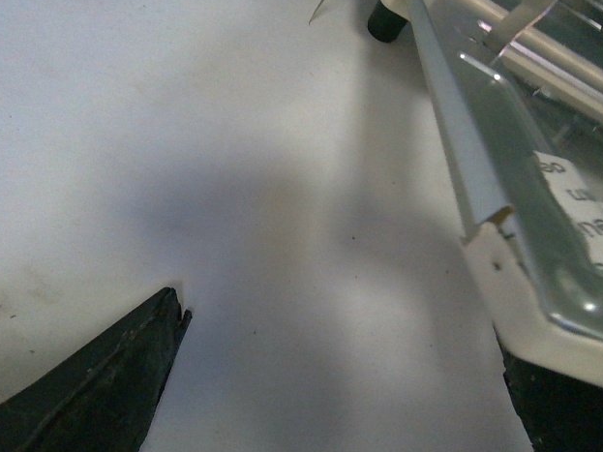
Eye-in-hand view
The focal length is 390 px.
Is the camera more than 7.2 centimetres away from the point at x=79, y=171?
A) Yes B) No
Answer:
A
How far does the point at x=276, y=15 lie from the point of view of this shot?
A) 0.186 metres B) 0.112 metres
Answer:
A
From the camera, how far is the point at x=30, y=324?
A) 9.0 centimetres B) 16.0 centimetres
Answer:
A
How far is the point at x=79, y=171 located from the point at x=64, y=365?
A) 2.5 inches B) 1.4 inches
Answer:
A
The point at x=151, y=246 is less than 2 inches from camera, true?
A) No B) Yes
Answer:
A
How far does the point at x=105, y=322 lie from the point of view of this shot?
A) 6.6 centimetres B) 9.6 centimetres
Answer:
B
